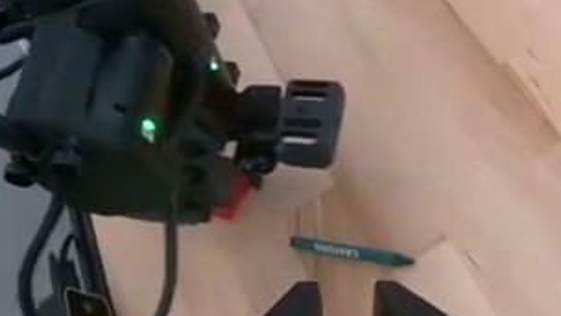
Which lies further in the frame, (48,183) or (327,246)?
(327,246)

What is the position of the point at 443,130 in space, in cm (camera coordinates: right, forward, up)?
(11.1, 40.8, 1.9)

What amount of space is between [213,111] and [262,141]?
36mm

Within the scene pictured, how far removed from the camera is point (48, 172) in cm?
25.8

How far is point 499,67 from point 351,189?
0.432ft

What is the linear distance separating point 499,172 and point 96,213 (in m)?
0.245

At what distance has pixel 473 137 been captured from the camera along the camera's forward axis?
15.60 inches

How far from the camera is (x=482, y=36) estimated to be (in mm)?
431

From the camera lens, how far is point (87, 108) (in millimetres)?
244

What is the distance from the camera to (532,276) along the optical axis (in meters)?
0.340

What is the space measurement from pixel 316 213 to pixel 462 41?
0.163 metres

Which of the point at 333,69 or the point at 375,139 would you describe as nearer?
the point at 375,139

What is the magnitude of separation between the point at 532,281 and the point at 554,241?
2.8 centimetres

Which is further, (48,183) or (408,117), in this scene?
(408,117)

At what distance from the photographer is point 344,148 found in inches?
17.11

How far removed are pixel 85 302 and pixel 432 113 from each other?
0.280m

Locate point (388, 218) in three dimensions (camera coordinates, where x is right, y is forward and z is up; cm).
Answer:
(7.2, 39.4, -4.1)

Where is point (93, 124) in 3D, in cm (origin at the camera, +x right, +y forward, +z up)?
(-7.4, 24.1, 1.3)

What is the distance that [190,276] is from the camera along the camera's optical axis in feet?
1.438

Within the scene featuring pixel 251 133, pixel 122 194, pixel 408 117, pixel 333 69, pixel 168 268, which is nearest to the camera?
pixel 122 194

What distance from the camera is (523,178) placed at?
0.370 m

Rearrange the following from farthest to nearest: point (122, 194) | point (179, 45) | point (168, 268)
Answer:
1. point (168, 268)
2. point (179, 45)
3. point (122, 194)

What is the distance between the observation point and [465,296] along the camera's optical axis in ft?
1.148
